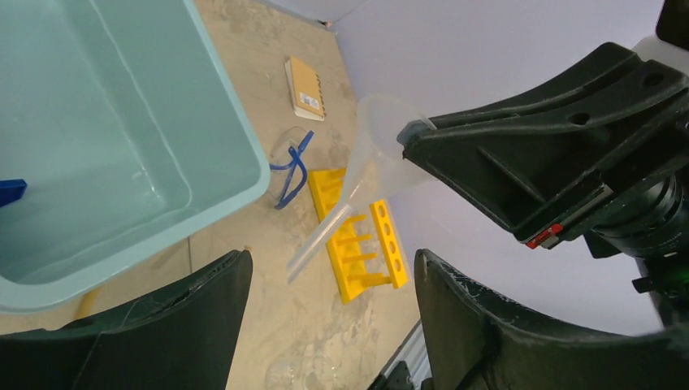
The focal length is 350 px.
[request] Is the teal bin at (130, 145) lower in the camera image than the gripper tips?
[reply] No.
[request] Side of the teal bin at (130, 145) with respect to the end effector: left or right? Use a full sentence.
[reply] To bring the tool in line with the teal bin, nudge it left.
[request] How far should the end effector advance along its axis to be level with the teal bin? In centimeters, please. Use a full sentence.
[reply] To be level with the teal bin, the gripper must still advance 20.7 centimeters.
